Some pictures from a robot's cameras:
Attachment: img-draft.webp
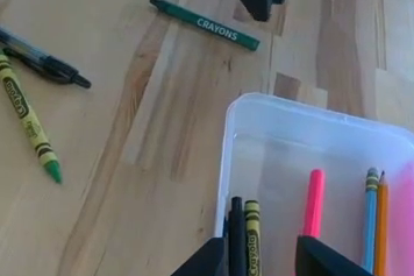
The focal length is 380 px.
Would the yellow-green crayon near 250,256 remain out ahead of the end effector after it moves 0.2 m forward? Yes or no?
no

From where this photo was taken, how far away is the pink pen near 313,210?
0.236 m

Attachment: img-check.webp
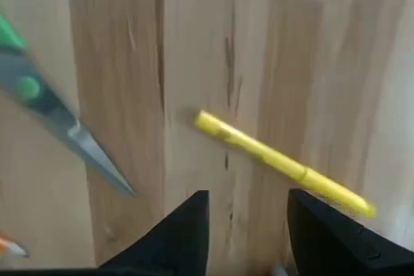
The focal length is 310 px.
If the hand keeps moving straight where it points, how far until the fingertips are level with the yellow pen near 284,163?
0.076 m

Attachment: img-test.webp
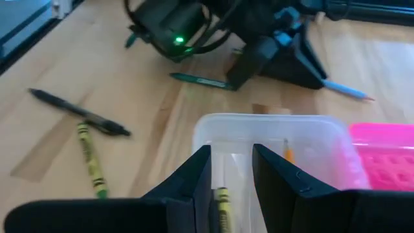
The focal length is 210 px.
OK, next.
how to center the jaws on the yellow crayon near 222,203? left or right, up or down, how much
0.001 m to the left, 0.071 m down

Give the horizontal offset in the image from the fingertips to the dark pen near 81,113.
0.147 m to the left

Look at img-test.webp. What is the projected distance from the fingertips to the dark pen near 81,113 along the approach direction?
0.113 m

